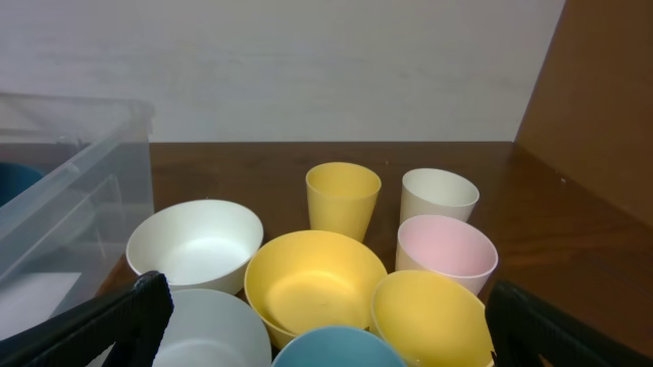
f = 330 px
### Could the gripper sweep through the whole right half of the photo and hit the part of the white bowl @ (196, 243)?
no

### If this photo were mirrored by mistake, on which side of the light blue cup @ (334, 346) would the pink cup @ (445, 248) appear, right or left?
left

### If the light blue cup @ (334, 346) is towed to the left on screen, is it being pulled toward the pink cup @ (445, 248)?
no

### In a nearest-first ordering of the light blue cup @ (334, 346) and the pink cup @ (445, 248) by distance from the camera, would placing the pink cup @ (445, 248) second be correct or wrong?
correct

